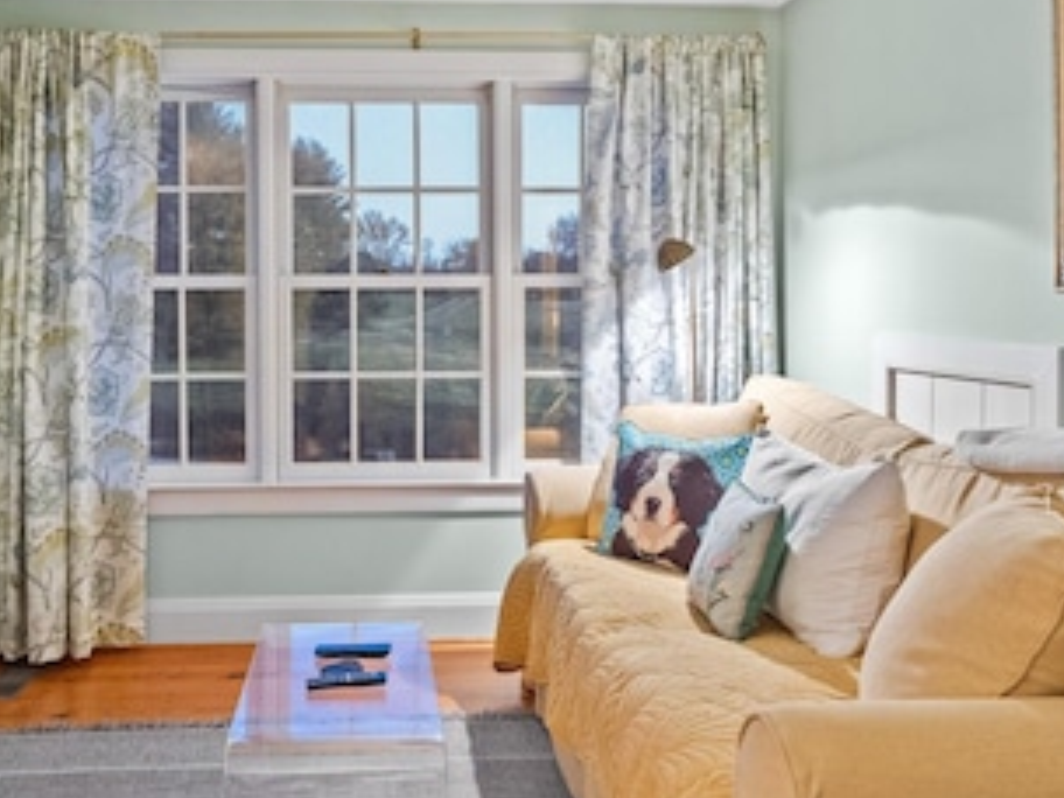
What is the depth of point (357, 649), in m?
2.645
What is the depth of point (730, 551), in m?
2.428
